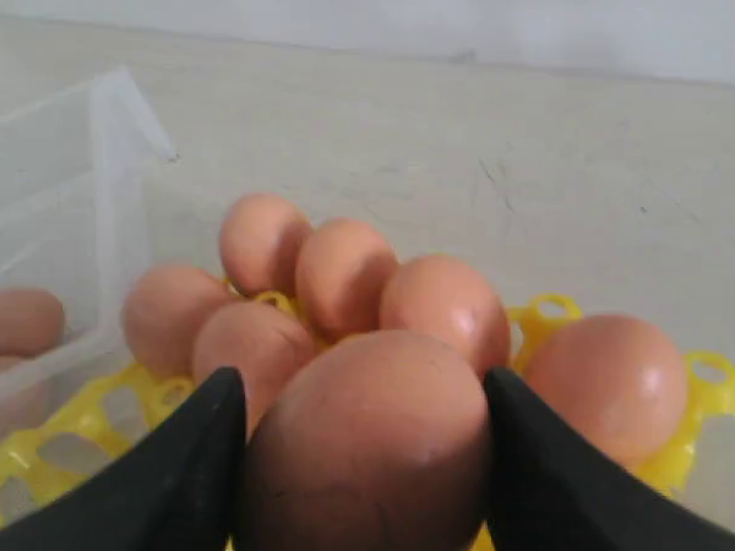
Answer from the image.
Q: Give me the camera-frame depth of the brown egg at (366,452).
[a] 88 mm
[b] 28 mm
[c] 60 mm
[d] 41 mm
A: a
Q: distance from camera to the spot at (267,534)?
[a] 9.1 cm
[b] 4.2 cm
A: a
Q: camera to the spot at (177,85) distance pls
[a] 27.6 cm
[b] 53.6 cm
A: b
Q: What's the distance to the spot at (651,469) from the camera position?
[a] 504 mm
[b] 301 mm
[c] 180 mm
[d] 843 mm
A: c
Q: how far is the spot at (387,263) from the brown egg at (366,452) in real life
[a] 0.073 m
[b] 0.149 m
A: b
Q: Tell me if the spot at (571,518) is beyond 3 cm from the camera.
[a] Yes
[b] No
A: a
